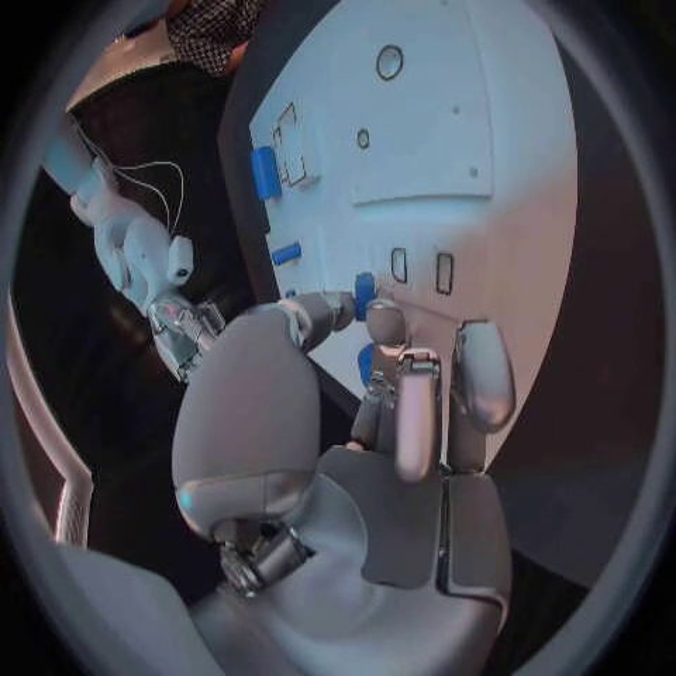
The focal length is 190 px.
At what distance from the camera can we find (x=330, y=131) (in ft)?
0.425

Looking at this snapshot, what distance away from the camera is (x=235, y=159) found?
11.50 inches

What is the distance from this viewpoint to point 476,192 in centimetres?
7.9

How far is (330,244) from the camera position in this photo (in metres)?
0.192

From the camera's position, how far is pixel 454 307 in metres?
0.119

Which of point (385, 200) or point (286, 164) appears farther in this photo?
point (286, 164)

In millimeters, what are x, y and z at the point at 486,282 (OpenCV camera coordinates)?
(94, -29, 99)

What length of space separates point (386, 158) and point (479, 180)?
2.52 inches

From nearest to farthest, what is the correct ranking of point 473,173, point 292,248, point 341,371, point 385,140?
point 473,173
point 385,140
point 292,248
point 341,371

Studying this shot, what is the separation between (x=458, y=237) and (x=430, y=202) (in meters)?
0.027

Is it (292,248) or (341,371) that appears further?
(341,371)

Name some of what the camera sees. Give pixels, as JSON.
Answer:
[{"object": "small blue peg", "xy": [366, 292]}]

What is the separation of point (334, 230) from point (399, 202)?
0.076 m

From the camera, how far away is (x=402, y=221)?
0.126 m

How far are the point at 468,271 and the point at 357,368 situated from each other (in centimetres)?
17.7

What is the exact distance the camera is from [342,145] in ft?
0.420

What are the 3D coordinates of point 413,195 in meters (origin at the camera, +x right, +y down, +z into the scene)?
(0.048, -0.076, 0.107)

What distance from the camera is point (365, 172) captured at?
0.410ft
